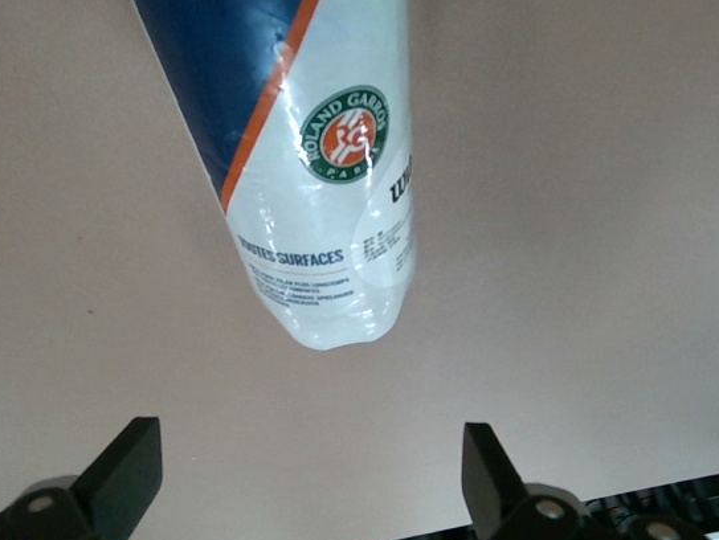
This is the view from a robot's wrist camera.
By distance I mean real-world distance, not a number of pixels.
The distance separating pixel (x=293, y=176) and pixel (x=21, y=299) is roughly 8.4 inches.
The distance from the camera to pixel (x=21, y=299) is 10.7 inches.
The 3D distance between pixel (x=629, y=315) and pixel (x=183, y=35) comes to 15.0 inches.
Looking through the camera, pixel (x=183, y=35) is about 4.6 inches away.
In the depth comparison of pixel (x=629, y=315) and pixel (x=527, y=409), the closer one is pixel (x=629, y=315).
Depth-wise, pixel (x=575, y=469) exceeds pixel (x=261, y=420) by 10.7 inches.
